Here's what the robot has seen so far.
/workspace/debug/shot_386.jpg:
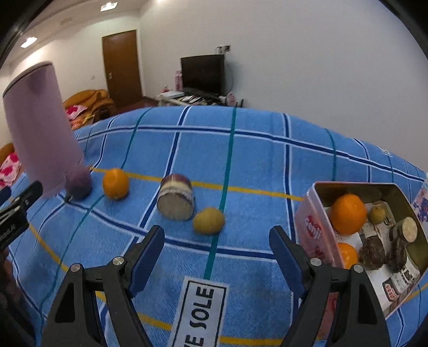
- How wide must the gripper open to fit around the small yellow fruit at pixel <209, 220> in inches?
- approx. 1.2 inches
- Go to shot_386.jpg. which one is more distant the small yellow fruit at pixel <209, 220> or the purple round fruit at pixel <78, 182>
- the purple round fruit
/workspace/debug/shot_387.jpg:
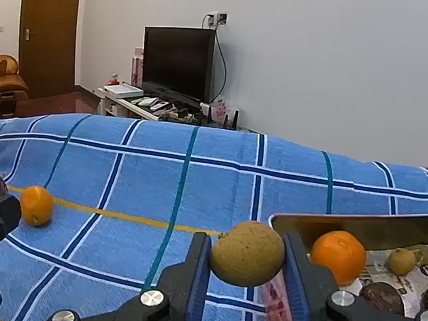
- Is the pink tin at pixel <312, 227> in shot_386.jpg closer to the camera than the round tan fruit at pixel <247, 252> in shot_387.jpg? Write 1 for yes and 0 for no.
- 0
